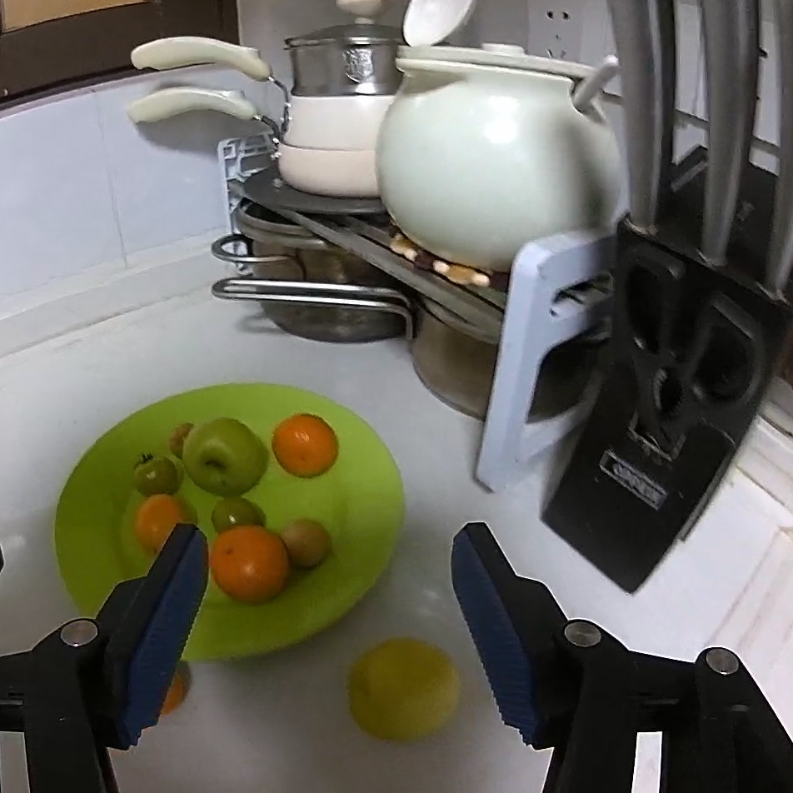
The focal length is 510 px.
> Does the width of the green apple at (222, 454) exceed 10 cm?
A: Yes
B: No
B
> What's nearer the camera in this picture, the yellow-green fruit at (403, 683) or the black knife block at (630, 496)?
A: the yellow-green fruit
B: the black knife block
A
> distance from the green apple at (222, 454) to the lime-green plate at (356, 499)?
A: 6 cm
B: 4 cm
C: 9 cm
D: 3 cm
C
